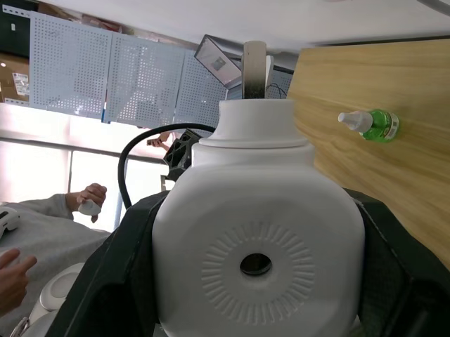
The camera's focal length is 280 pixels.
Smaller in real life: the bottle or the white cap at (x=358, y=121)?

The white cap

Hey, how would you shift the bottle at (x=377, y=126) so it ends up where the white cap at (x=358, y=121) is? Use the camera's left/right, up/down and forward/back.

1.1 in to the left / 0.2 in up / 0.1 in back

